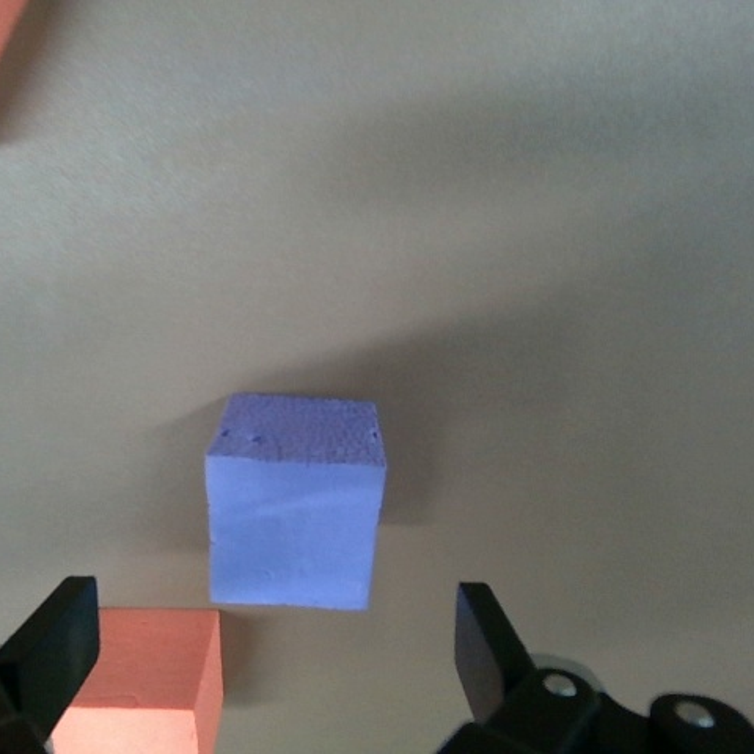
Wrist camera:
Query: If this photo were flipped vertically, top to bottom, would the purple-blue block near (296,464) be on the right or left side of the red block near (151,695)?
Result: right
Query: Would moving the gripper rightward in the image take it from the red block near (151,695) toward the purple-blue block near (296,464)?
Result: yes
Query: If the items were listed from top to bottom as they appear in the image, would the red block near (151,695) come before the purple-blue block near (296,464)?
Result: no
